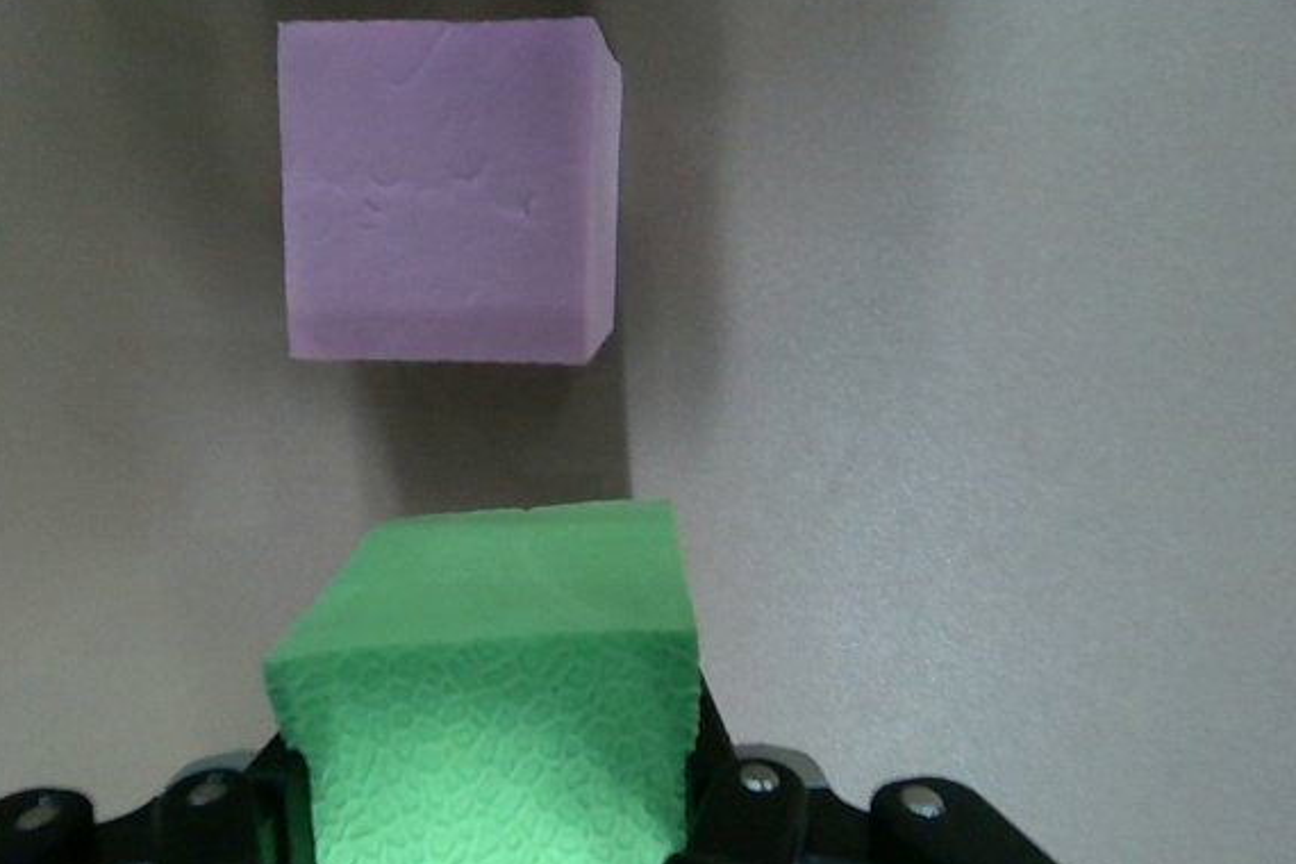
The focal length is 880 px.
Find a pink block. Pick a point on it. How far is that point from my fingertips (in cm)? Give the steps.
Where the fingertips would meet: pixel (515, 692), depth ≈ 16.4 cm
Pink block: pixel (444, 185), depth ≈ 15.7 cm
Ahead = object depth − fingertip depth = 15.7 − 16.4 = -0.7 cm
Right of the fingertips ≈ -1.2 cm
Down from the fingertips ≈ -9.3 cm
Straight-line distance = √(ahead² + right² + down²) = √((-0.7)² + (-1.2)² + (-9.3)²) = 9.4 cm
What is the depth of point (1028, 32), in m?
0.197
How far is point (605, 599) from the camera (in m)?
0.126
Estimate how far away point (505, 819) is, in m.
0.117
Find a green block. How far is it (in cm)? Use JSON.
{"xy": [492, 699], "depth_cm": 11.6}
